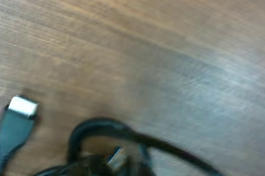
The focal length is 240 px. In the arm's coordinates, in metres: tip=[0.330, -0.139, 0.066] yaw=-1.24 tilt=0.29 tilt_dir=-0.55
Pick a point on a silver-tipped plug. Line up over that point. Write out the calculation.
Silver-tipped plug: pixel (21, 109)
Where the gripper would land: (87, 106)
Gap right in the image ≈ -0.043 m
Gap up in the image ≈ 0.003 m
Image right, in the arm's axes = (cos(yaw), sin(yaw)) = (cos(-1.24), sin(-1.24)) = (0.325, -0.946)
Image up, in the arm's axes = (-sin(yaw), cos(yaw)) = (0.946, 0.325)
Move = gap right * image right + gap up * image up = -0.043 * (0.325, -0.946) + 0.003 * (0.946, 0.325) = (-0.011, 0.042) m
Goal = tip + move = (0.330, -0.139) + (-0.011, 0.042) = (0.319, -0.097) m
Length of the move = sqrt((-0.011)^2 + 0.042^2) = 0.043 m
Already lined up (within 0.02 m)? 0.043 >= 0.02, so no
